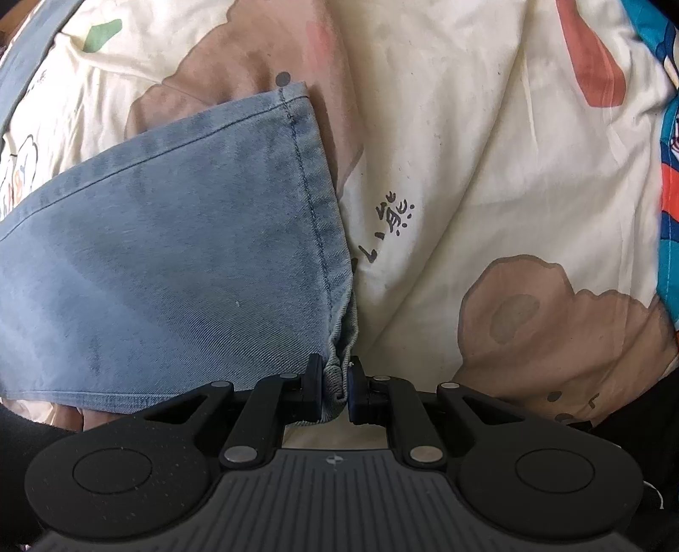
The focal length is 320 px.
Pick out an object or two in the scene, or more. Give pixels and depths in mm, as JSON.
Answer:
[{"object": "cream quilt", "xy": [487, 140], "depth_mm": 159}]

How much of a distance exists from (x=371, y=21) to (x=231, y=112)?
4.42 inches

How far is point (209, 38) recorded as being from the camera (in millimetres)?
168

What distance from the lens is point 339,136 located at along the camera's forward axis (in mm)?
167

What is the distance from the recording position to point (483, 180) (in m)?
0.167

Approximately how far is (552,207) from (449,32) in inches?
5.11

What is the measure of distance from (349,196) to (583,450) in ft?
0.530

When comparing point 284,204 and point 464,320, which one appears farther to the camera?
point 464,320

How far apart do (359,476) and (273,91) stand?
0.193 meters

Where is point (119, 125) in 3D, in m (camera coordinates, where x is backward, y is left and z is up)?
(-0.190, 0.185, 0.136)

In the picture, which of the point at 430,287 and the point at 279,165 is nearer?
the point at 279,165

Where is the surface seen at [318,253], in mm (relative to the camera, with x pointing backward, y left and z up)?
(-160, 12, 18)

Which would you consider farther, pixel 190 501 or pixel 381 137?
pixel 381 137

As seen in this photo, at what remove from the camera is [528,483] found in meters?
0.043

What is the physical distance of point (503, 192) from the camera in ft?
0.545

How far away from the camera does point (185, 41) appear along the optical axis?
0.556ft

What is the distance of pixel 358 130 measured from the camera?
166 mm

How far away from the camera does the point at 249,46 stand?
0.167 meters
